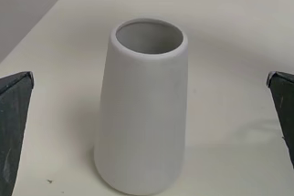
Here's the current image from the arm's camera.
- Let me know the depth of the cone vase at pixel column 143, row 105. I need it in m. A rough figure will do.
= 0.25
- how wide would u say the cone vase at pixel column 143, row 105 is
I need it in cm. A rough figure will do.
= 7
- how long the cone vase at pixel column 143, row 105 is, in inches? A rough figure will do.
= 6
